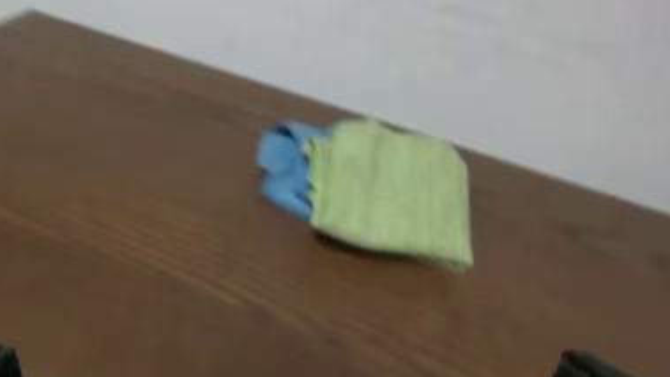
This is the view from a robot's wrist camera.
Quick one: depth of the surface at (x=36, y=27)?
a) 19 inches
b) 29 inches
b
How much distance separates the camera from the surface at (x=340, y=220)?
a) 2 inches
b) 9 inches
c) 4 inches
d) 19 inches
d
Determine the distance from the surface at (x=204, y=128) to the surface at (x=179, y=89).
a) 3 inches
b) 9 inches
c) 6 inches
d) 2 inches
a
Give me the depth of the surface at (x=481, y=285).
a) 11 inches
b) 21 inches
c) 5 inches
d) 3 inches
b
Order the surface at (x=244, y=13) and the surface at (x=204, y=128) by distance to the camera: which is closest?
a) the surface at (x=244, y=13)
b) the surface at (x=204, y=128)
b
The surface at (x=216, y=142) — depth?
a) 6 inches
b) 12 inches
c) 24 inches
c
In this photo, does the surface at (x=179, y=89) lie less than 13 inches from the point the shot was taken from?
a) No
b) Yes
a
